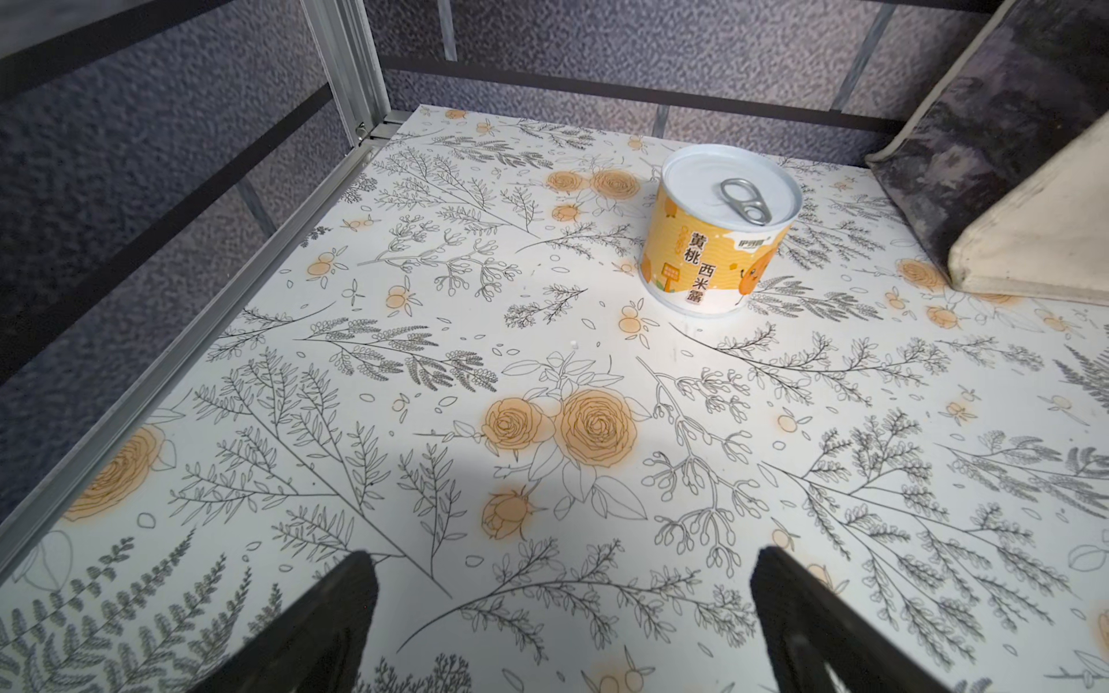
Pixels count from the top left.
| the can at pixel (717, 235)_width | 6.8 centimetres |
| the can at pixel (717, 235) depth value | 19.6 centimetres |
